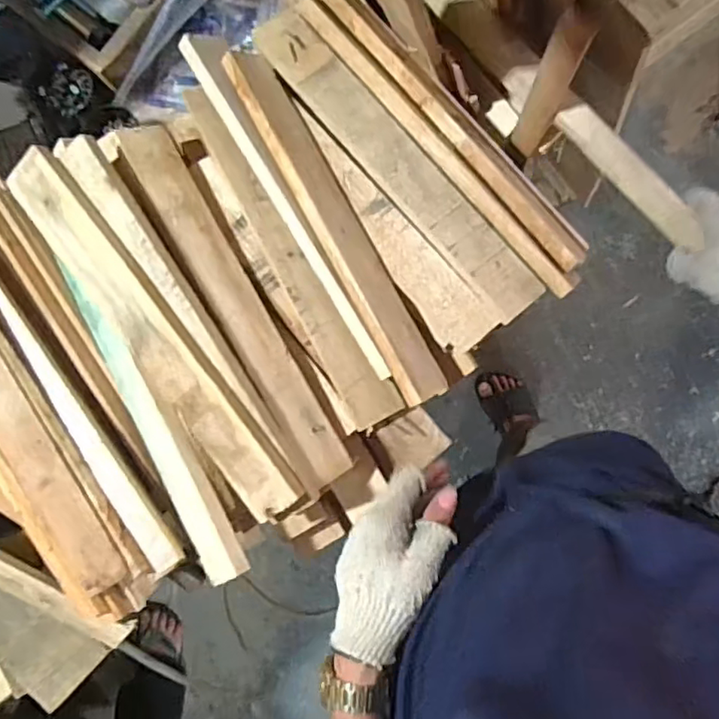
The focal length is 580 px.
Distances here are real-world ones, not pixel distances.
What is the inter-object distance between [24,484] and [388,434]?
321 mm

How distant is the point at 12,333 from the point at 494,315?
43.5 centimetres

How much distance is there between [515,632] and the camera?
1.122ft

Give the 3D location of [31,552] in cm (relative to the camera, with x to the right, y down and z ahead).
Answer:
(-29.7, 17.6, 54.0)

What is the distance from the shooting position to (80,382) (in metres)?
0.55

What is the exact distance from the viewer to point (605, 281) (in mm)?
1295

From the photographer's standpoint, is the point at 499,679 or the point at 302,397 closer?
the point at 499,679

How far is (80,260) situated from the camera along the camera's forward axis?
50.7cm

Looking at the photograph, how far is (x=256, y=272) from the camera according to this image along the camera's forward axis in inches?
22.49

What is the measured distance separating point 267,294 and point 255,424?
132 mm

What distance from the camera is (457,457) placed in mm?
1348

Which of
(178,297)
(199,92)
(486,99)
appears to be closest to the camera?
(178,297)

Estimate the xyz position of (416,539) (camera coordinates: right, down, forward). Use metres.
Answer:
(0.043, 0.134, 0.430)

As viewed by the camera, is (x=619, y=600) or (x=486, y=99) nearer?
(x=619, y=600)

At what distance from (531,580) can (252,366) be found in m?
0.29

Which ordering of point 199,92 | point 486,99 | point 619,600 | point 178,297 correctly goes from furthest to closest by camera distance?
1. point 486,99
2. point 199,92
3. point 178,297
4. point 619,600

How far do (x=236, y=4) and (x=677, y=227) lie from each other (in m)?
0.51

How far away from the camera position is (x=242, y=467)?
0.51 metres

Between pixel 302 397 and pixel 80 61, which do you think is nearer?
pixel 302 397

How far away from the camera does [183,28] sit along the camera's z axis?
0.62 metres

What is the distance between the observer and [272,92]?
22.08 inches

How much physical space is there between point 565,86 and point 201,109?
0.34 metres

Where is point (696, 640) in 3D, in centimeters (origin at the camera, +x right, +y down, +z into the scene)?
(16.0, 13.3, 26.5)
